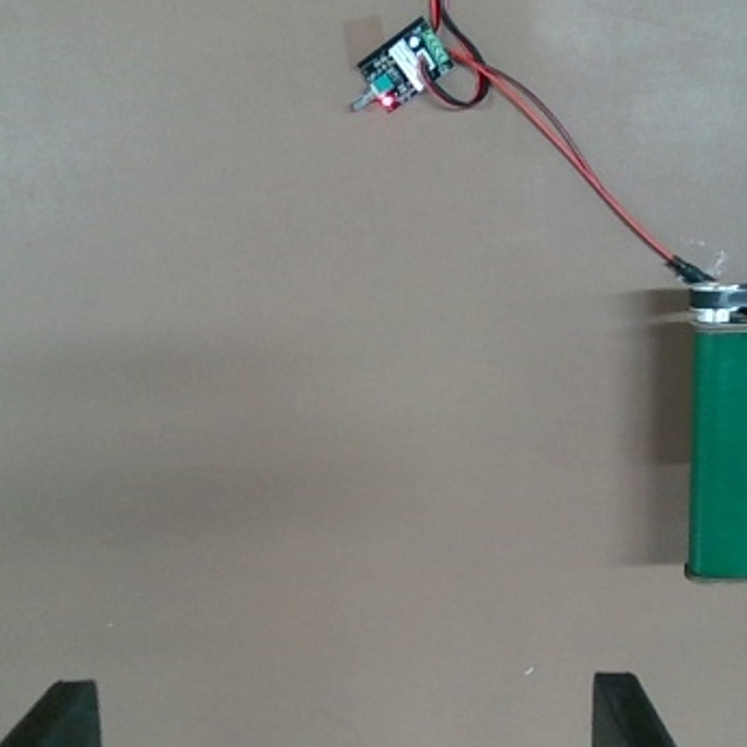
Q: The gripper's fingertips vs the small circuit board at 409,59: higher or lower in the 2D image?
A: lower
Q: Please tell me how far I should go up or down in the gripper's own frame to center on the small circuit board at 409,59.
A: 8.9 in up
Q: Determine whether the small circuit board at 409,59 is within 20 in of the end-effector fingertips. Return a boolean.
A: true
